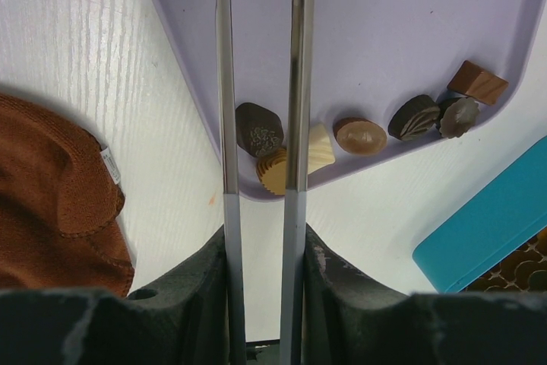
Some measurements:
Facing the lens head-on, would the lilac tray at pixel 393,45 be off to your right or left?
left

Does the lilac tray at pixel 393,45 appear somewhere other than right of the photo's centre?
no

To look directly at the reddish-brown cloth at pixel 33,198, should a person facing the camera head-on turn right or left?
right

